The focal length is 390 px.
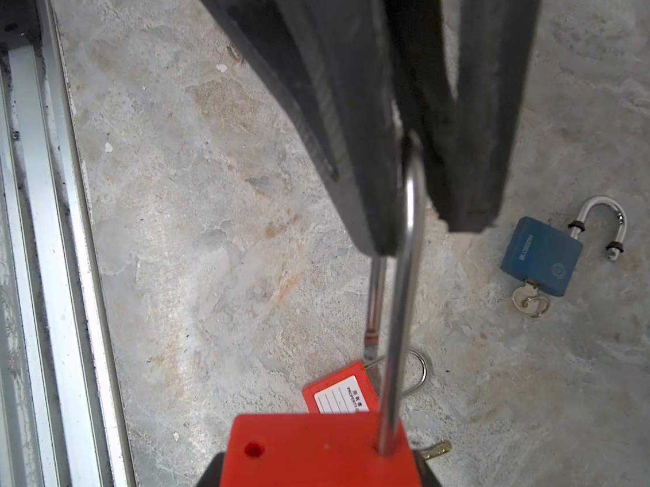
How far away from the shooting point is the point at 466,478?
0.268 m

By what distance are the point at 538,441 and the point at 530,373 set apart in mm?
43

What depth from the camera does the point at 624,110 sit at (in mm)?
318

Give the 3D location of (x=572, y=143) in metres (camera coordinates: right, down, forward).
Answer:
(0.192, -0.072, 0.313)

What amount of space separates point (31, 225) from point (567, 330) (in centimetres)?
41.9

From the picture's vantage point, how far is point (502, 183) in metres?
0.065

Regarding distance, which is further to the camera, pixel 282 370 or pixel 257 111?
pixel 257 111

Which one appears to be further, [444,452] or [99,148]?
[99,148]

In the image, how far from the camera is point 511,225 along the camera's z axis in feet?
0.988

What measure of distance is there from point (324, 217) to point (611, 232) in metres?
0.216

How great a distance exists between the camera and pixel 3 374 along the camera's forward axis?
0.273 m

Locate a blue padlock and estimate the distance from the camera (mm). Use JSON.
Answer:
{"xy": [544, 256], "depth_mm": 280}

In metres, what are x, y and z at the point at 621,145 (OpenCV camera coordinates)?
(0.228, -0.070, 0.313)

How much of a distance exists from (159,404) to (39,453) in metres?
0.091

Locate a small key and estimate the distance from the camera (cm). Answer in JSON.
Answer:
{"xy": [434, 448], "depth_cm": 27.1}

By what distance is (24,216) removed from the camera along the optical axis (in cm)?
30.1

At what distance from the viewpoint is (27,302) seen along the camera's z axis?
286 mm

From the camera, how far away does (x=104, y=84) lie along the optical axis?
32.1 cm

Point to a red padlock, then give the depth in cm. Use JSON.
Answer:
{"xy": [320, 474], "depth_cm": 7.1}

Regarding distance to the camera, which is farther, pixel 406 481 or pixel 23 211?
pixel 23 211
